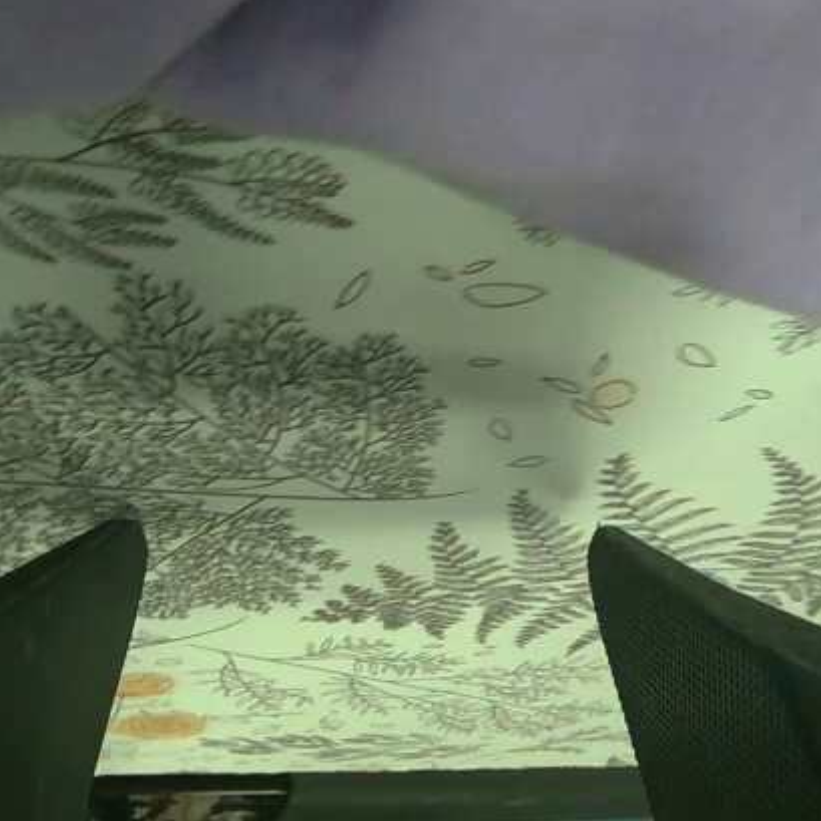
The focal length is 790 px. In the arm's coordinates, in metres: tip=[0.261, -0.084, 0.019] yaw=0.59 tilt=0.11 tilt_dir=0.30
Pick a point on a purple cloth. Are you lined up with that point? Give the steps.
Purple cloth: pixel (787, 129)
Going straight down, the gripper lands at: (357, 510)
Gap right in the image ≈ 0.051 m
Gap up in the image ≈ 0.080 m
Image right, in the arm's axes = (cos(yaw), sin(yaw)) = (cos(0.59), sin(0.59)) = (0.831, 0.556)
Image up, in the arm's axes = (-sin(yaw), cos(yaw)) = (-0.556, 0.831)
Move = gap right × image right + gap up × image up = 0.051 × (0.831, 0.556) + 0.080 × (-0.556, 0.831) = (-0.002, 0.095) m
Goal = tip + move = (0.261, -0.084) + (-0.002, 0.095) = (0.259, 0.011) m
Length of the move = √((-0.002)² + 0.095²) = 0.095 m
Lined up (within 0.02 m)? 0.095 ≥ 0.02, so no
